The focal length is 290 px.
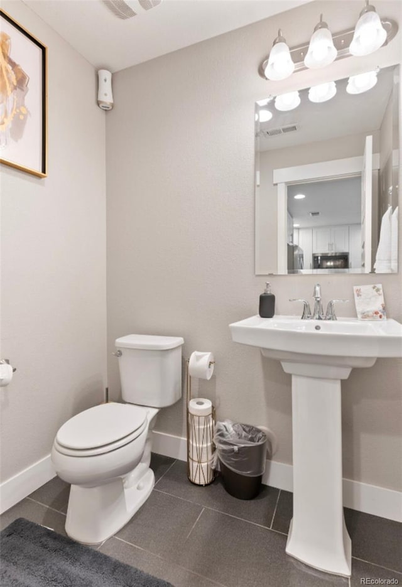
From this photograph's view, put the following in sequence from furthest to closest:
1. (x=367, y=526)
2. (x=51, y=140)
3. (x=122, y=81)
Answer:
(x=122, y=81)
(x=51, y=140)
(x=367, y=526)

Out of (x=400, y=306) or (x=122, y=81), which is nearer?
(x=400, y=306)

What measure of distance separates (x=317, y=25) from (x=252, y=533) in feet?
7.46

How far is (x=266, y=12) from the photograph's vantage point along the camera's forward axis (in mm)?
1470

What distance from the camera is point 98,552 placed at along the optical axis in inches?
44.4

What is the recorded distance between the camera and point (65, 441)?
1.14 meters

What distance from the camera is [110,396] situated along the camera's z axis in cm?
201

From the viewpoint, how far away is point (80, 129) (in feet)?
5.84

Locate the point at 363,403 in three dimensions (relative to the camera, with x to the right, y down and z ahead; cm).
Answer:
(77, 52, 137)

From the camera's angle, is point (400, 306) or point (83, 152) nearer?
point (400, 306)

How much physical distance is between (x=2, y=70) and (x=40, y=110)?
210 millimetres

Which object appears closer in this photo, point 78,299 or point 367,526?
point 367,526

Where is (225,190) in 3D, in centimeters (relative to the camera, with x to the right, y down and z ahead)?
(14, -58, 162)

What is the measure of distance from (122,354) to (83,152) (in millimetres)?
1282

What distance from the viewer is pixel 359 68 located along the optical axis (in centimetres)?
135

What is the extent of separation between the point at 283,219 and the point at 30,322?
1434mm

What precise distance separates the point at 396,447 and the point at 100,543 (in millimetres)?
1344

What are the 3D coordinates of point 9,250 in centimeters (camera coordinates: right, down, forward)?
(-93, -21, 139)

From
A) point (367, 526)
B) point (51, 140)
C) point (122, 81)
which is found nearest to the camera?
point (367, 526)

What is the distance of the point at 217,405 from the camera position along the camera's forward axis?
65.6 inches

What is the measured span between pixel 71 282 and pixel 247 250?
106 centimetres

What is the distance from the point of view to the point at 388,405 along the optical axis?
4.36 feet

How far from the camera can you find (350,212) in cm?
140
